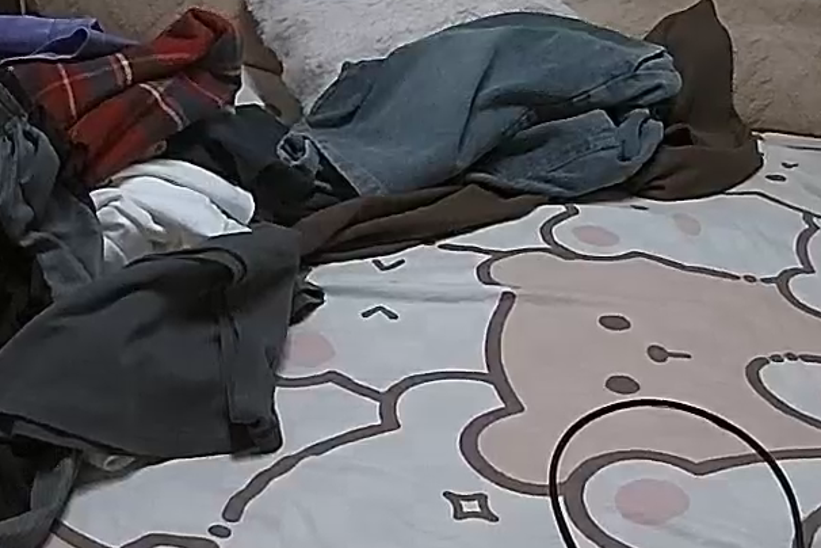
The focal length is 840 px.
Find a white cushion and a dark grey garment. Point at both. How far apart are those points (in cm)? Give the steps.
White cushion: at (365, 2), depth ≈ 90.7 cm
Dark grey garment: at (523, 99), depth ≈ 84.9 cm
Offset in the image plane ≈ 22.7 cm
Depth offset = 90.7 - 84.9 = 5.8 cm
Distance = √(offset in the image plane² + depth offset²) = √(22.7² + 5.8²) = 23.4 cm
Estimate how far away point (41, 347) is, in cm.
46.0
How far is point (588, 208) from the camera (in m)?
0.843
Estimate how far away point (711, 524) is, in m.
0.463
